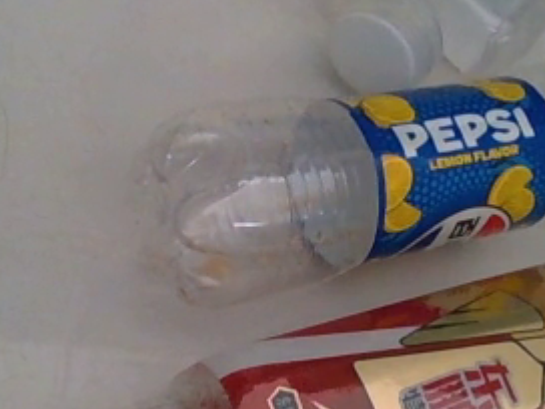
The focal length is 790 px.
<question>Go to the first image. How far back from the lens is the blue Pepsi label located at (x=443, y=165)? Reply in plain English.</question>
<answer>The blue Pepsi label located at (x=443, y=165) sits 25.4 cm from the camera.</answer>
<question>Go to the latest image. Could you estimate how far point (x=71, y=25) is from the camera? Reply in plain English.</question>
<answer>The distance between the camera and point (x=71, y=25) comes out to 29.7 cm.</answer>
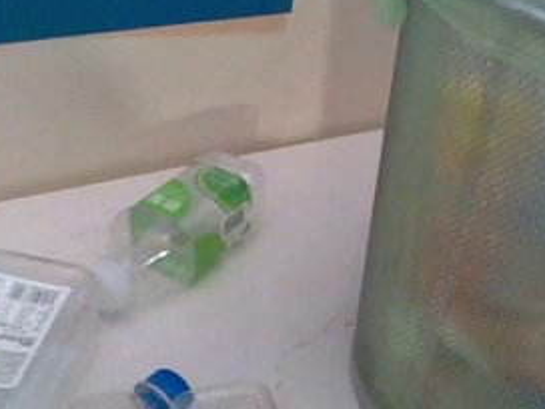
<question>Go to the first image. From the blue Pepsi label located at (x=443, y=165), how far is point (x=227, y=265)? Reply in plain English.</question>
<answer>Measured point to point, the blue Pepsi label located at (x=443, y=165) and point (x=227, y=265) are 7.7 cm apart.</answer>
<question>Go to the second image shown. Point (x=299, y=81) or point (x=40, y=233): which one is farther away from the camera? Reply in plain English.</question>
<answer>Between point (x=299, y=81) and point (x=40, y=233), the one lying at greater depth is point (x=299, y=81).</answer>
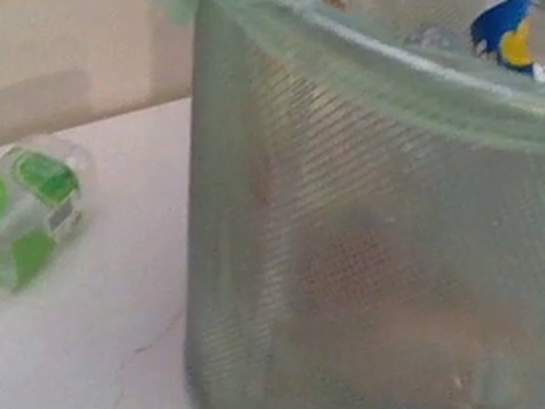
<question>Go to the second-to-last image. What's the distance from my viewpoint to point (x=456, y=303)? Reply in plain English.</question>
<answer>The depth of point (x=456, y=303) is 37.3 cm.</answer>
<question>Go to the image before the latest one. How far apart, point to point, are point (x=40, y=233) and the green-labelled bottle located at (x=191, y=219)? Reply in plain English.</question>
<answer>The direct distance between point (x=40, y=233) and the green-labelled bottle located at (x=191, y=219) works out to 12.9 cm.</answer>
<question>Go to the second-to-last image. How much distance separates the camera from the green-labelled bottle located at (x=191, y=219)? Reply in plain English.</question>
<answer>Relative to the camera, the green-labelled bottle located at (x=191, y=219) sits at a depth of 54.7 cm.</answer>
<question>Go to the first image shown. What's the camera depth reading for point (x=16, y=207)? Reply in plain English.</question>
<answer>Measured from the camera, point (x=16, y=207) is 26.3 cm away.</answer>
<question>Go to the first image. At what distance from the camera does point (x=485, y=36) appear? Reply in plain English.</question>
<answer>From the lens, point (x=485, y=36) is about 29.9 cm away.</answer>
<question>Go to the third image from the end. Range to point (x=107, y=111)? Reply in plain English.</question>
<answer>The estimated depth of point (x=107, y=111) from the camera is 28.8 cm.</answer>
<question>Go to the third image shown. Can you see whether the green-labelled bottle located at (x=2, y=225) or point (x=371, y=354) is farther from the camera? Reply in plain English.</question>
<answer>Out of the green-labelled bottle located at (x=2, y=225) and point (x=371, y=354), the one further from the camera is the green-labelled bottle located at (x=2, y=225).</answer>
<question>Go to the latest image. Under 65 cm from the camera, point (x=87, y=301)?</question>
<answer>yes</answer>
